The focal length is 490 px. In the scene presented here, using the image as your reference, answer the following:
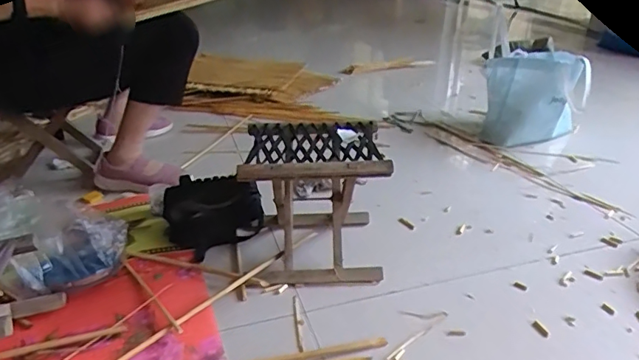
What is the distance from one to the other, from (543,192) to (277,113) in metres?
0.97

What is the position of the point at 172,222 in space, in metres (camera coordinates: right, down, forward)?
(-0.333, 0.096, 1.117)

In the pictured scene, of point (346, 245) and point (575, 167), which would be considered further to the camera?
point (575, 167)

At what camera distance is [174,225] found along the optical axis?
1111 millimetres

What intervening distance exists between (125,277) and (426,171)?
82.1 cm

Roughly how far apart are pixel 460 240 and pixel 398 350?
1.248 feet

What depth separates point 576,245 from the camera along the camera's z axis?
1.10 meters

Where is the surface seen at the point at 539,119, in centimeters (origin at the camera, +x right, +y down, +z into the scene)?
(68.4, -18.7, 153.2)

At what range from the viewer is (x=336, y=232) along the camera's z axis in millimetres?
1057

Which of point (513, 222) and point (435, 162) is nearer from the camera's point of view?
point (513, 222)

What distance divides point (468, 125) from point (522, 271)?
31.22 inches

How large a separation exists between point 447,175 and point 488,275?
1.357 feet

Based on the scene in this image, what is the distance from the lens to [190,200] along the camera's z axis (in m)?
1.07

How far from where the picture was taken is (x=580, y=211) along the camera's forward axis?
1.23 meters

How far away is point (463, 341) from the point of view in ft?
2.77

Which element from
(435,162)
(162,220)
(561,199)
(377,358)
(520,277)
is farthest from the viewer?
(435,162)

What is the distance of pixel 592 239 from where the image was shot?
111.8cm

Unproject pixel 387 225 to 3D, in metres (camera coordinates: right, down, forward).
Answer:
(0.159, 0.107, 1.165)

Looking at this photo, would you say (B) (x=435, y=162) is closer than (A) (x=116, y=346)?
No

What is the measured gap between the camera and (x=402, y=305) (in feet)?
3.04

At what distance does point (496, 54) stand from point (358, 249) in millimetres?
1069

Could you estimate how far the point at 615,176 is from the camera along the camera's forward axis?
141.6 cm

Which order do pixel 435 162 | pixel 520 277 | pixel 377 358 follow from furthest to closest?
pixel 435 162 → pixel 520 277 → pixel 377 358
